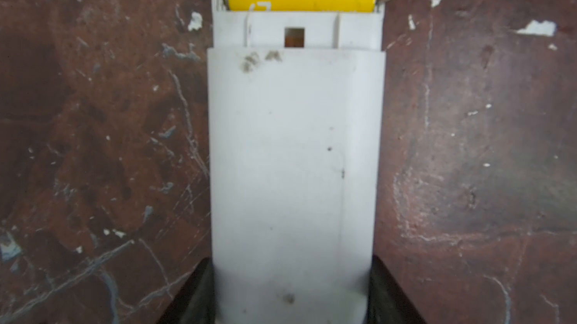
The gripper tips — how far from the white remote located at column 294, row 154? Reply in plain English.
Right now, the white remote located at column 294, row 154 is 4.6 centimeters from the gripper tips.

